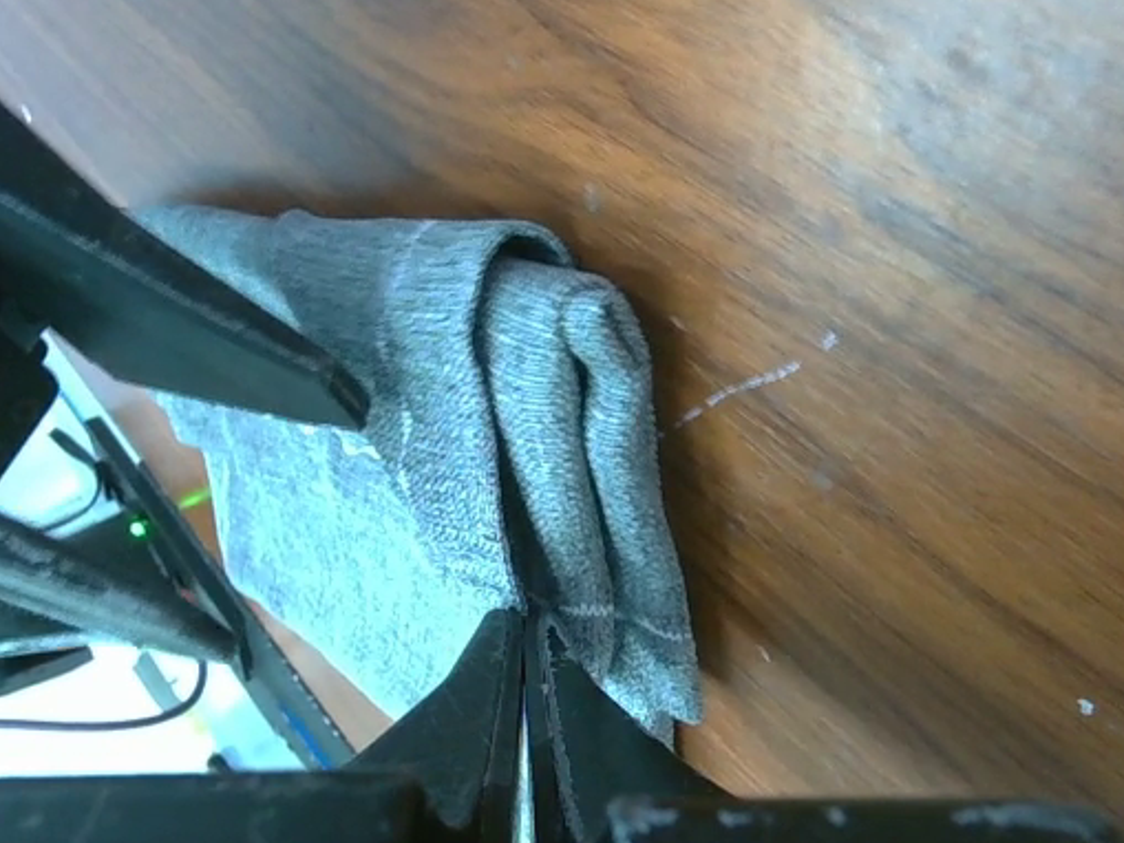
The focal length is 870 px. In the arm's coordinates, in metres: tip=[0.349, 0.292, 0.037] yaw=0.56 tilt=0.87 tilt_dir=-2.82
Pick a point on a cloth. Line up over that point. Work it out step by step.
Cloth: at (489, 349)
Going straight down, the gripper lands at: (627, 560)
Offset right in the image ≈ -0.011 m
Offset up in the image ≈ 0.048 m
Image right, in the arm's axes = (cos(yaw), sin(yaw)) = (cos(0.56), sin(0.56)) = (0.847, 0.531)
Image up, in the arm's axes = (-sin(yaw), cos(yaw)) = (-0.531, 0.847)
Move = offset right × image right + offset up × image up = -0.011 × (0.847, 0.531) + 0.048 × (-0.531, 0.847) = (-0.035, 0.035) m
Goal = tip + move = (0.349, 0.292) + (-0.035, 0.035) = (0.314, 0.327) m
Length of the move = √((-0.035)² + 0.035²) = 0.049 m
Lined up already (within 0.02 m)? 0.049 ≥ 0.02, so no
